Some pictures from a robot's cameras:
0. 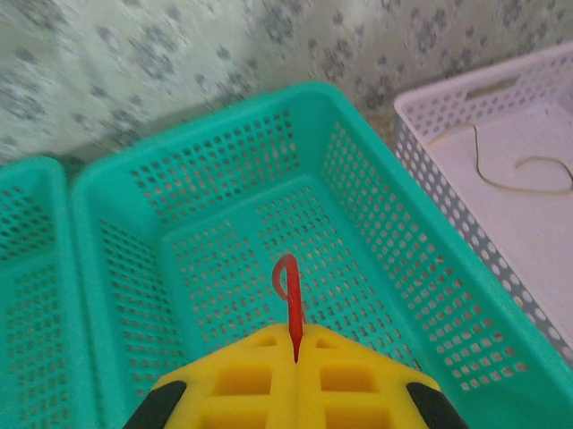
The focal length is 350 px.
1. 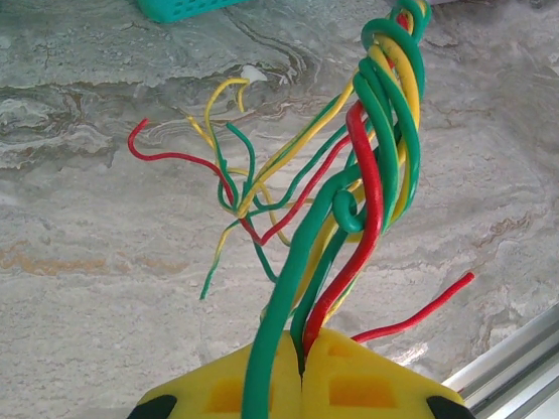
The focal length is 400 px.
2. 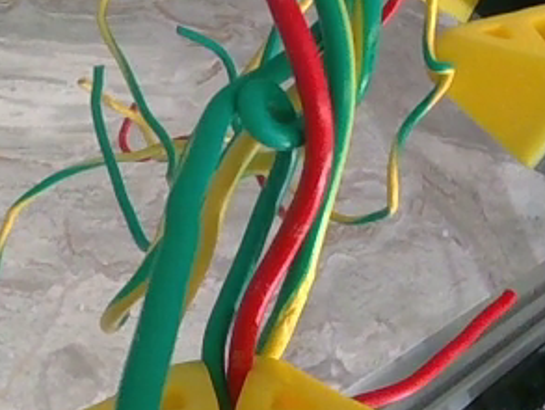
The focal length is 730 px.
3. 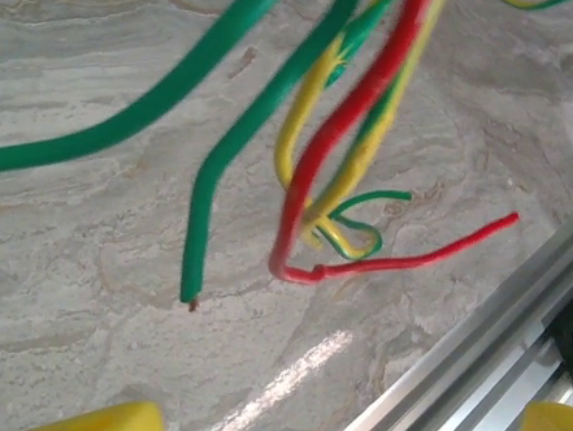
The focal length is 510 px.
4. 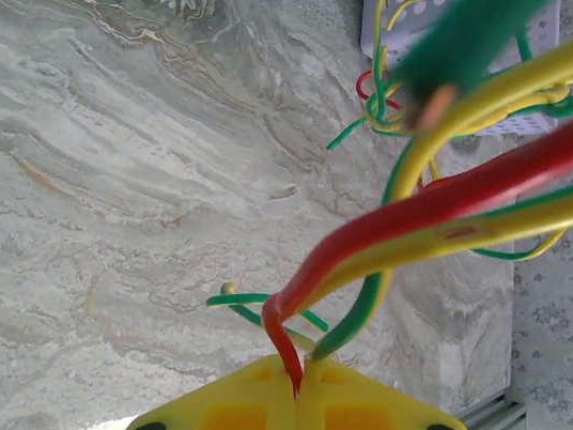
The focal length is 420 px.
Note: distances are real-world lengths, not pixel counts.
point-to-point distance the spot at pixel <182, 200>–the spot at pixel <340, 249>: 161 millimetres
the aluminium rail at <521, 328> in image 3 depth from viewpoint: 341 millimetres
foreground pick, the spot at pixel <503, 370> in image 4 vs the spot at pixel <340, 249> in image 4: the spot at pixel <340, 249> in image 4
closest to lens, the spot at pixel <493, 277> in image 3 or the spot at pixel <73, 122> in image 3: the spot at pixel <73, 122> in image 3
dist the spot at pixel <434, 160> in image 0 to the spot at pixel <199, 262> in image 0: 254 millimetres
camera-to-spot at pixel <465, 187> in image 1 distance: 358 millimetres
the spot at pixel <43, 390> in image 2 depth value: 322 millimetres
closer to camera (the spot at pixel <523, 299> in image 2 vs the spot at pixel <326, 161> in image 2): the spot at pixel <326, 161> in image 2
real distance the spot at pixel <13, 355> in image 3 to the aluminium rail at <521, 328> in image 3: 304 millimetres
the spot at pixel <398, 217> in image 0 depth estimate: 295 millimetres
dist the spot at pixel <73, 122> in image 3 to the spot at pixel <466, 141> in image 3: 239 millimetres
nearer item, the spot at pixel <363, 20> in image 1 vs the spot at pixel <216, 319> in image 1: the spot at pixel <216, 319> in image 1
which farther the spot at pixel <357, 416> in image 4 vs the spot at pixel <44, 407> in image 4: the spot at pixel <44, 407> in image 4
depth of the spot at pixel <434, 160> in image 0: 318 millimetres
